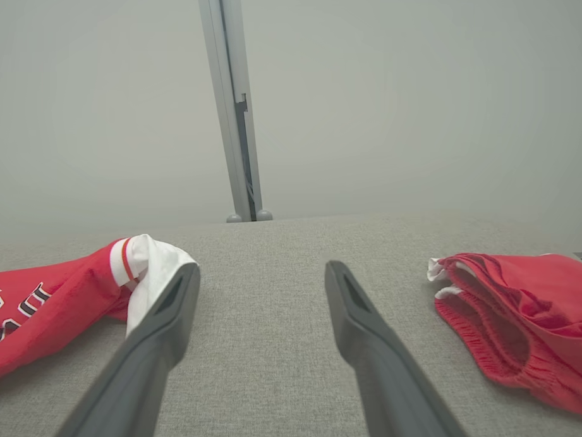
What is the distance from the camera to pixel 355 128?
0.679 meters

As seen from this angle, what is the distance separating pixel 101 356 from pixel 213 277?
12.6 cm

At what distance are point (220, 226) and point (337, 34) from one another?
420mm

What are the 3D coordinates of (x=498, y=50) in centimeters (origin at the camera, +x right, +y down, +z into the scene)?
(37.6, -30.5, 61.7)

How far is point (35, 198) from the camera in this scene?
0.704 metres

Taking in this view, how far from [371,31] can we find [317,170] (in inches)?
10.71

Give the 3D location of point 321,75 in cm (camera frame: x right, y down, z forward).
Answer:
(5.7, -27.4, 63.0)

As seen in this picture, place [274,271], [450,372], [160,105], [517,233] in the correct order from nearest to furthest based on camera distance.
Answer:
[450,372], [274,271], [517,233], [160,105]

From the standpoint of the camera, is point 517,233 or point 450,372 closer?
point 450,372

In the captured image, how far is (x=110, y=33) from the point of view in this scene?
1.864 ft

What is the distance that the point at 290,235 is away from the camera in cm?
40.8

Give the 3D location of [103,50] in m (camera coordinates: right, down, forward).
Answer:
(-0.357, -0.321, 0.580)

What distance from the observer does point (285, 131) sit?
2.226 feet

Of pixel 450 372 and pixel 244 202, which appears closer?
pixel 450 372

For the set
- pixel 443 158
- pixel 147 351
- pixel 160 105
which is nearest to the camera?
pixel 147 351

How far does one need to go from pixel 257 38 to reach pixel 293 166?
0.254 m

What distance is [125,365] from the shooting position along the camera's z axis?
0.201 ft

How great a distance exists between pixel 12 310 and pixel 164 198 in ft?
1.707

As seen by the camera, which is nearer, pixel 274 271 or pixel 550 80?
pixel 274 271

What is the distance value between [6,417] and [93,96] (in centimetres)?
61.4

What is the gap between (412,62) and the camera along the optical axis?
62.4cm

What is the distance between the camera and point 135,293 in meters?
0.234

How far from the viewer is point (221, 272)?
0.327 meters
